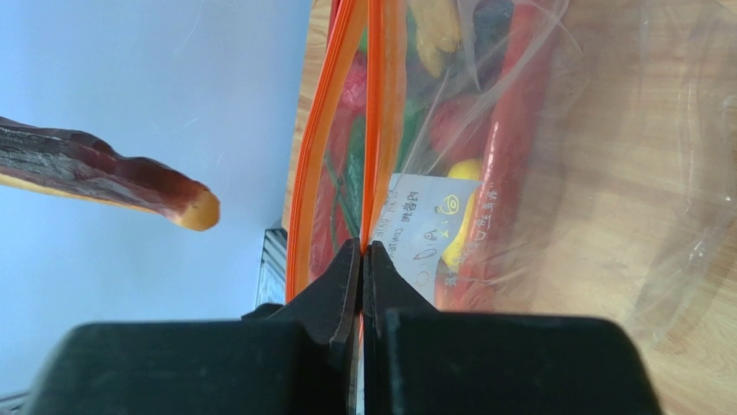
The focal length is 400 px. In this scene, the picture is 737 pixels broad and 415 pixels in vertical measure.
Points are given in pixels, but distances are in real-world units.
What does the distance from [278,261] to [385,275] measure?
2.488 feet

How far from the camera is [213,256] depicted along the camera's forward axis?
0.835 meters

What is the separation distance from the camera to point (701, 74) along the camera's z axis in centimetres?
27.8

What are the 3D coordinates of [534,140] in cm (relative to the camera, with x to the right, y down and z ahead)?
(15.7, -6.3, 37.6)

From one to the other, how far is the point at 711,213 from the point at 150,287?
855 mm

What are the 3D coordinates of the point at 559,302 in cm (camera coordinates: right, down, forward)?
(17.3, 8.6, 36.2)

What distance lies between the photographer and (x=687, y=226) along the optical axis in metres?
0.286

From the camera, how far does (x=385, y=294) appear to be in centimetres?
9.3

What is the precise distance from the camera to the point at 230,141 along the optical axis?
0.752 meters

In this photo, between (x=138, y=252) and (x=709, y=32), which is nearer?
(x=709, y=32)

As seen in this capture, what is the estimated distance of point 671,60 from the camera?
0.953 ft

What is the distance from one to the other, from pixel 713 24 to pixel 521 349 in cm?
35.4

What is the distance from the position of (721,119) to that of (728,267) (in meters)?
0.100

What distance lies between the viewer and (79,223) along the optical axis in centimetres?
66.5

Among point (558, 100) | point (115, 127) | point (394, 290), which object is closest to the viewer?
point (394, 290)

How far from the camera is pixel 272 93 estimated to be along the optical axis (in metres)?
0.757

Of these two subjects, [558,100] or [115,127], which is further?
[115,127]

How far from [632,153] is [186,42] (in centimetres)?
66.3

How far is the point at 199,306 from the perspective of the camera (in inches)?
33.98

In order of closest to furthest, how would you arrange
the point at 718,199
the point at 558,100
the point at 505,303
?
the point at 718,199, the point at 558,100, the point at 505,303

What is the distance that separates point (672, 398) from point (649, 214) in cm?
13.7

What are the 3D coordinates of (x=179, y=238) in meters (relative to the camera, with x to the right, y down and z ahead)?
(-0.373, 0.061, 0.774)

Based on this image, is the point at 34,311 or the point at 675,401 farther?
the point at 34,311
